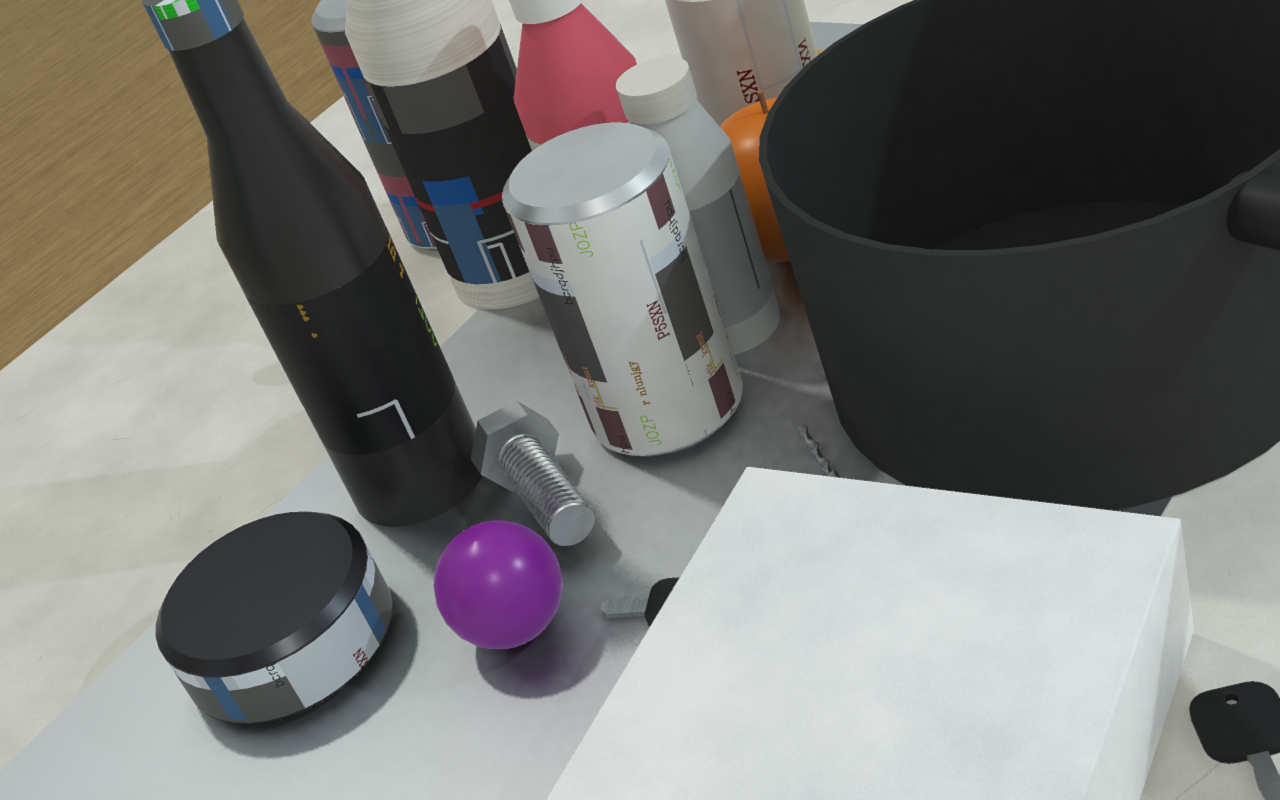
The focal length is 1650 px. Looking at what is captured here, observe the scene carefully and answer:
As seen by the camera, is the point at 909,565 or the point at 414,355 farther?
the point at 414,355

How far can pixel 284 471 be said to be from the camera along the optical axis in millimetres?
737

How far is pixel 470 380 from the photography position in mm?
750

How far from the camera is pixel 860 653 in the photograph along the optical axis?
0.49 metres

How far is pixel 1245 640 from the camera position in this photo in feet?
1.69

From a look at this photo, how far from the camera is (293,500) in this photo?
71.6 centimetres

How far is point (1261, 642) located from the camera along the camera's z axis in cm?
51.3

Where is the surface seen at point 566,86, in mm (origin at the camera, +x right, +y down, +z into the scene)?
(-30, -130, 681)

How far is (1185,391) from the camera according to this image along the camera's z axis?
1.784ft

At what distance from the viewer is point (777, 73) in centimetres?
76.7

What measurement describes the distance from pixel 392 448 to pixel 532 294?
0.16m

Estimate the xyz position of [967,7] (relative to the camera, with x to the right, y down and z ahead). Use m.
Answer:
(0.132, -0.158, 0.665)

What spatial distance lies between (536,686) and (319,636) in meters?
0.08

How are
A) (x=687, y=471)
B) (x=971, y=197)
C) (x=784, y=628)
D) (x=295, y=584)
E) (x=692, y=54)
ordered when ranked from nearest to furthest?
(x=784, y=628) → (x=295, y=584) → (x=687, y=471) → (x=971, y=197) → (x=692, y=54)

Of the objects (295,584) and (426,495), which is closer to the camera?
(295,584)

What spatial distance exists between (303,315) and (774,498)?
0.19 meters

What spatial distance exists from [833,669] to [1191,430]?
0.16 meters

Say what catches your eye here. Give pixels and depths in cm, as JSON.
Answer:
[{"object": "bottle", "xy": [322, 277], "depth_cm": 60.8}, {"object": "key", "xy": [1241, 729], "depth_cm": 48.7}]
